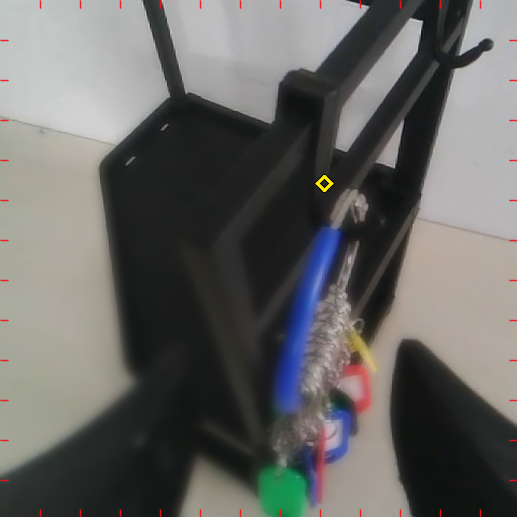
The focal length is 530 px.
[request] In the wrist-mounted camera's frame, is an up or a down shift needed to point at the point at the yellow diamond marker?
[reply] Up.
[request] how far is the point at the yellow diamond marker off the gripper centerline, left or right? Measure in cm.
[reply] 0.9 centimeters to the right.
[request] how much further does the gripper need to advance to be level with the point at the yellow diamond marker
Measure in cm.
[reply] ~7.4 centimeters.
